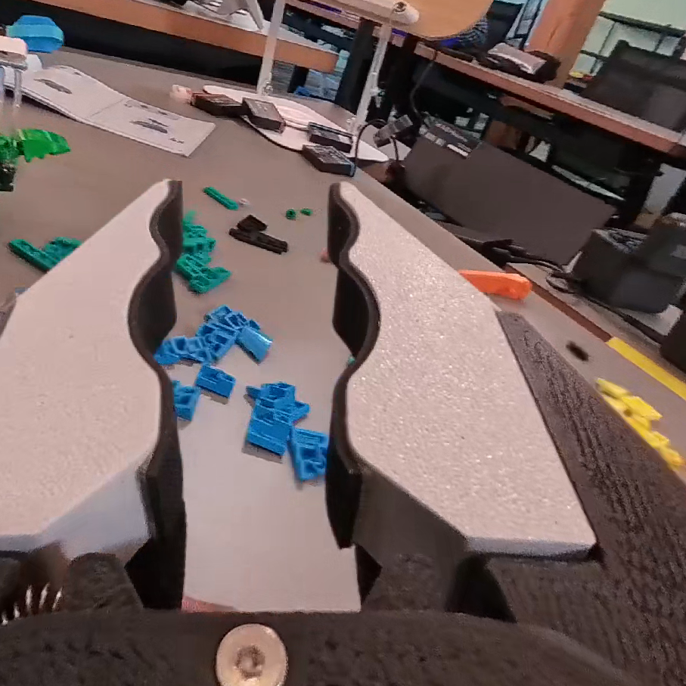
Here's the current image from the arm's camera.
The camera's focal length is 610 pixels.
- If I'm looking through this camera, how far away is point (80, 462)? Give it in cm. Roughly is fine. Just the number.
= 7
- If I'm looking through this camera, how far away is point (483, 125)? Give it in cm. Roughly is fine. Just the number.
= 320
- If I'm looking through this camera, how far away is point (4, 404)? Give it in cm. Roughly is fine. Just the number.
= 8
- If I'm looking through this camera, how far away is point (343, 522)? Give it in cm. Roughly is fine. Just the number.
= 22
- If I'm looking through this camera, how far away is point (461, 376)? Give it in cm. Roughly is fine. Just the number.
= 9
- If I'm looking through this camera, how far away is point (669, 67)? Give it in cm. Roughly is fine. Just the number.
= 237
